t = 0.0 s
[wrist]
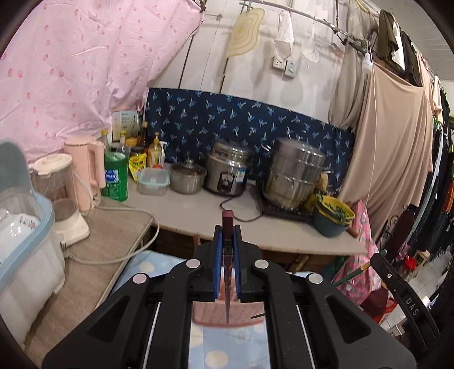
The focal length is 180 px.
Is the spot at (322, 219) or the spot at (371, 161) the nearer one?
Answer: The spot at (322, 219)
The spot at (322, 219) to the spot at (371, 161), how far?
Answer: About 63.9 centimetres
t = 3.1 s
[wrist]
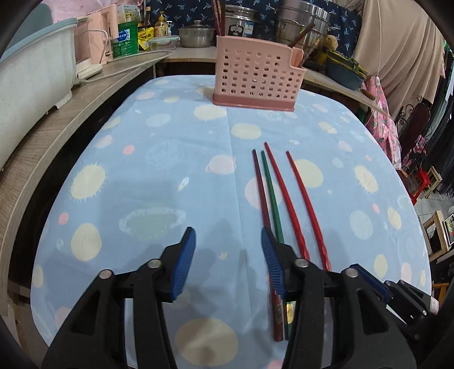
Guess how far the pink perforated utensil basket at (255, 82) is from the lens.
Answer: About 29.6 centimetres
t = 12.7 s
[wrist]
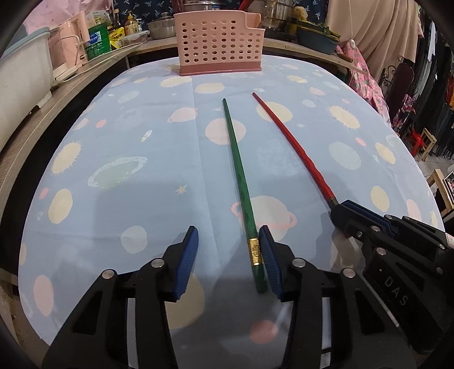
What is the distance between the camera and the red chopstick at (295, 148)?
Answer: About 18.1 centimetres
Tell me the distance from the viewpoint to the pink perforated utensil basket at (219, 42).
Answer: About 26.4 centimetres
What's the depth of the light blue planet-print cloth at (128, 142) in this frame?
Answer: About 18.5 centimetres
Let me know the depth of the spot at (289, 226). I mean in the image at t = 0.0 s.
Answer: About 79.2 centimetres
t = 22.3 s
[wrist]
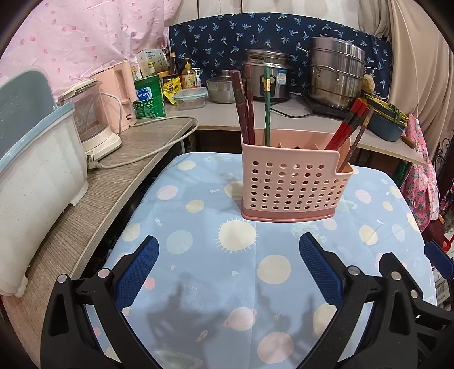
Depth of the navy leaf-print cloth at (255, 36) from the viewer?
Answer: About 73.0 centimetres
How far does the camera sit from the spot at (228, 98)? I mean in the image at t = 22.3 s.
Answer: About 72.8 centimetres
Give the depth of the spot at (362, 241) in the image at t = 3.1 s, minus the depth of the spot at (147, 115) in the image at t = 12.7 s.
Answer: -4.4 centimetres
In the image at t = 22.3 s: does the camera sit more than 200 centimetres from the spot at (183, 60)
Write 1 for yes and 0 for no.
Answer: 0
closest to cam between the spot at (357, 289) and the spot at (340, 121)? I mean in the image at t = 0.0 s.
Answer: The spot at (357, 289)
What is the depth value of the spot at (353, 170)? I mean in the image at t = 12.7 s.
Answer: About 16.8 centimetres
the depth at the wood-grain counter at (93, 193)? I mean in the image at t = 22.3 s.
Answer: About 28.0 centimetres
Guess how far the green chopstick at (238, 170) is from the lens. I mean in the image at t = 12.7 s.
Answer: About 16.0 centimetres
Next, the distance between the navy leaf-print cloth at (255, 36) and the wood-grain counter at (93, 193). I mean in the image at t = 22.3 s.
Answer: About 106.4 centimetres
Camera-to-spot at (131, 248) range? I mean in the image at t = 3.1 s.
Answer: About 14.8 centimetres
